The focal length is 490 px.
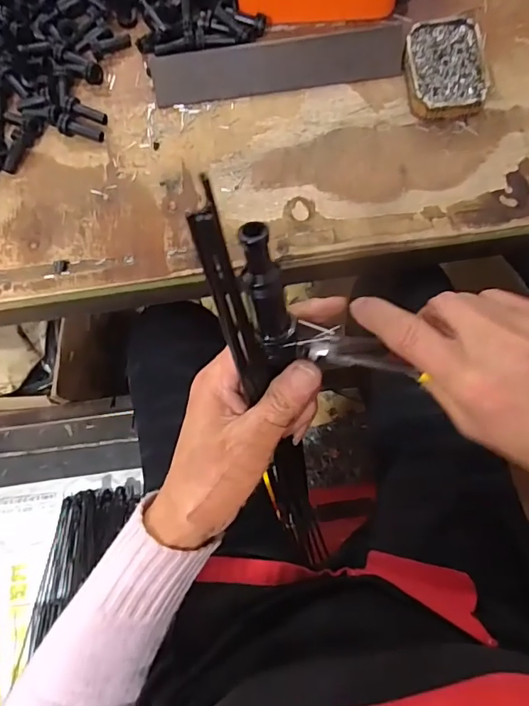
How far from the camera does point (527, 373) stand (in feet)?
0.736

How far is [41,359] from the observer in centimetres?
95.2

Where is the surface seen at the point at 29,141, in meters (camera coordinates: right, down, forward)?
(-0.208, -0.187, 0.436)

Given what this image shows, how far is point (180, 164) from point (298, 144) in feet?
0.338

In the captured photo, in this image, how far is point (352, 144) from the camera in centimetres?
42.0

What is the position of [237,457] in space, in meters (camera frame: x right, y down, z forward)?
(-0.014, 0.055, 0.260)

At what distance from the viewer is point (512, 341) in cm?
23.0

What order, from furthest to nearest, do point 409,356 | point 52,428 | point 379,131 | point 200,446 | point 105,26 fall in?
point 52,428, point 105,26, point 379,131, point 200,446, point 409,356

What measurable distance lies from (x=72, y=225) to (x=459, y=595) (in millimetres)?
443

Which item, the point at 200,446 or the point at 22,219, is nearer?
the point at 200,446

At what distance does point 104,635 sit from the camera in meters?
0.278

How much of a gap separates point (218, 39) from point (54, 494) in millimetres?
961

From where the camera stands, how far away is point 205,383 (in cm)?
27.1

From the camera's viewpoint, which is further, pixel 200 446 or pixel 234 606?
pixel 234 606

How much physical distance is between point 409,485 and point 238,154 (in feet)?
1.093

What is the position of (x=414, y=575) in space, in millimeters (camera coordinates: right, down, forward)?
(130, 194, 429)

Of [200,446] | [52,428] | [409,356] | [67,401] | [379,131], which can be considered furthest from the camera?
[52,428]

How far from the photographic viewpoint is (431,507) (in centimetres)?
43.8

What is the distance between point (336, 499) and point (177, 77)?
84.1 centimetres

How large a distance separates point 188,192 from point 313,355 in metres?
0.239

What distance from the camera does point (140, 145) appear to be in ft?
1.427

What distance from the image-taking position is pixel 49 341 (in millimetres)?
947
